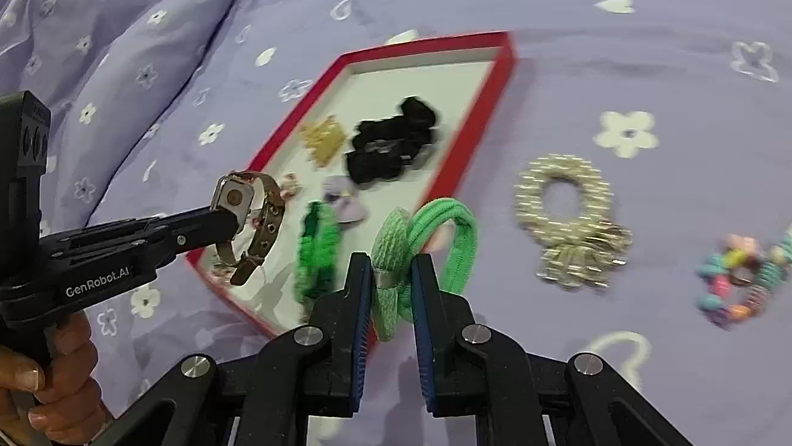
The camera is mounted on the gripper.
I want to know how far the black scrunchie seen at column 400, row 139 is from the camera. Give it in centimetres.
27.3

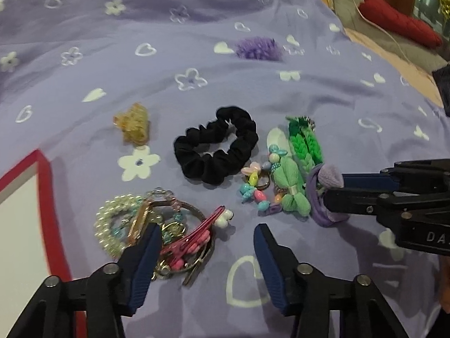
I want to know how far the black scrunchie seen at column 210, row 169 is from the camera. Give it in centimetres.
17.5

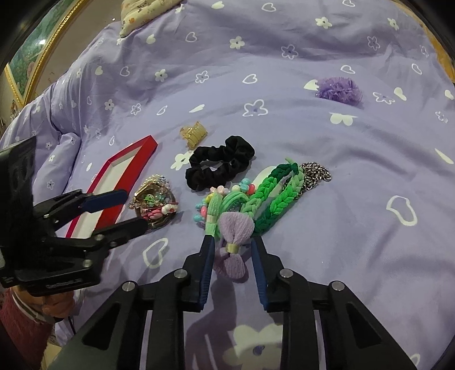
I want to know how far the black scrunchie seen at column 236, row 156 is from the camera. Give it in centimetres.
18.9

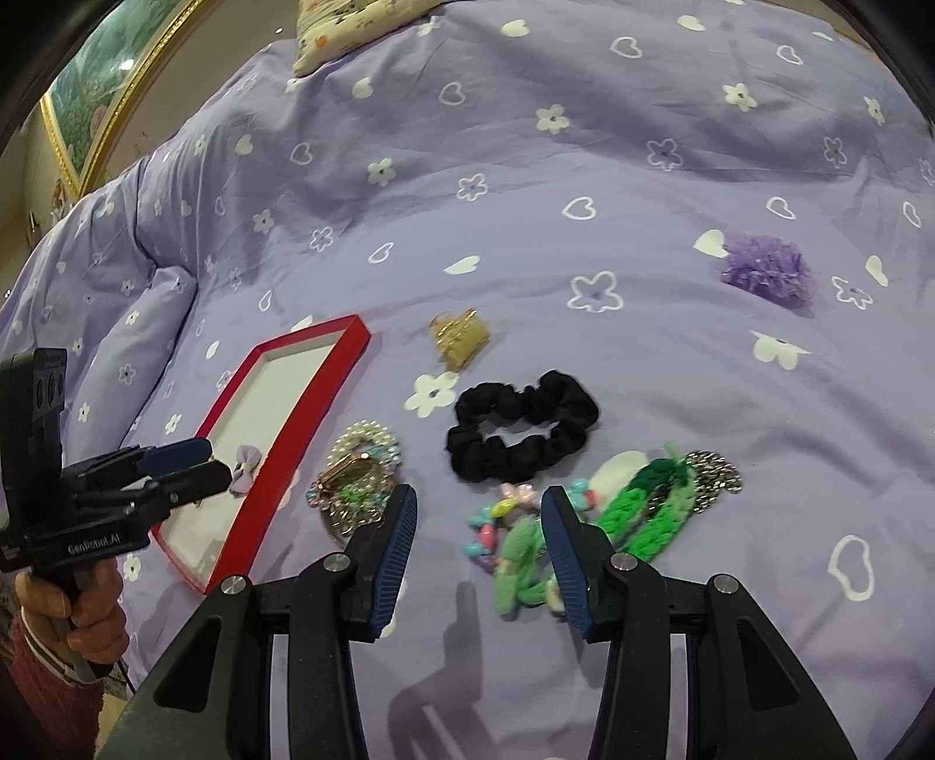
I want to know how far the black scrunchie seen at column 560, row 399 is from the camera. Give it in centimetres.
19.3

